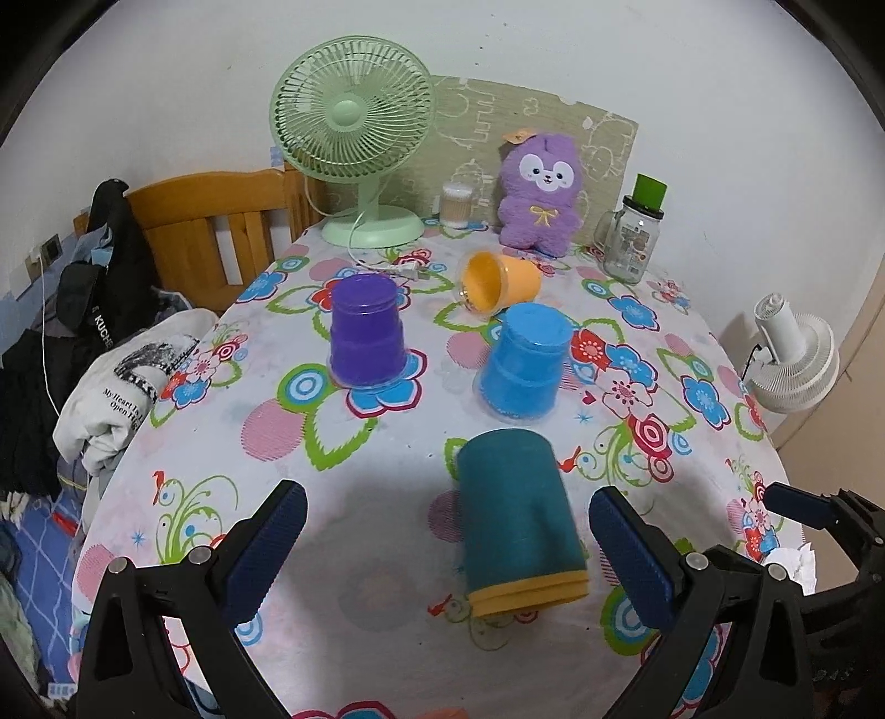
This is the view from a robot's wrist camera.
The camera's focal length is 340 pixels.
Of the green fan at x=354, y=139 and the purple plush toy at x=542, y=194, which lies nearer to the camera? The green fan.
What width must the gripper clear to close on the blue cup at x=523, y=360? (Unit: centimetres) 5.7 cm.
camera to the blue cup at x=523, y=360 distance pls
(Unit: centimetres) 23.5 cm.
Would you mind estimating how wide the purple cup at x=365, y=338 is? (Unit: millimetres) 59 mm.
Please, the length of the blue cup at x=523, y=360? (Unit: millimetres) 92 mm.
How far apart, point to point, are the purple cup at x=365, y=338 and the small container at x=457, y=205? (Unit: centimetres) 40.4 cm.
